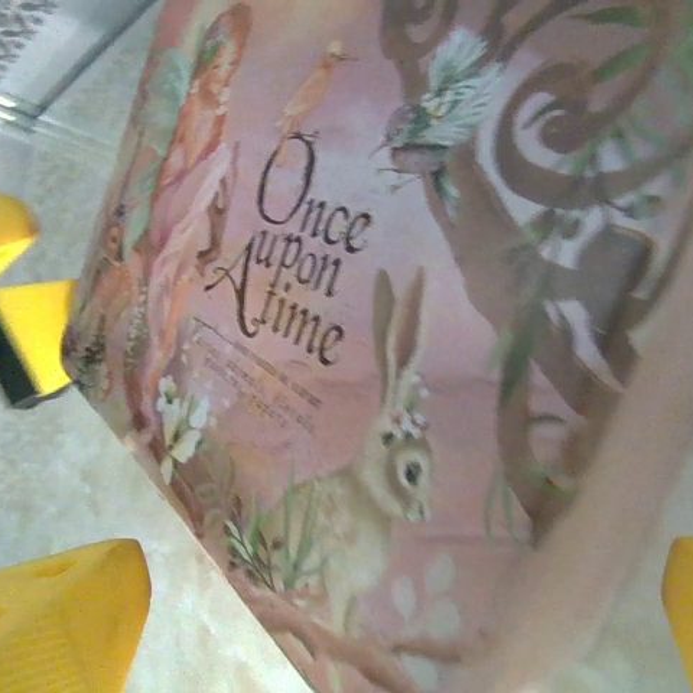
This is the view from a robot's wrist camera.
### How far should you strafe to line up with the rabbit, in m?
0.013 m to the left

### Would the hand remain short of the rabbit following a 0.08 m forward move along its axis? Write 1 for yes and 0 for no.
0

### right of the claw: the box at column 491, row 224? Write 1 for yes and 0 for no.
1

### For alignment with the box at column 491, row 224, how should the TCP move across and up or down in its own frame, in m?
0.017 m to the right, then 0.046 m up

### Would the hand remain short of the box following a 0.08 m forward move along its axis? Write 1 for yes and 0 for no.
0

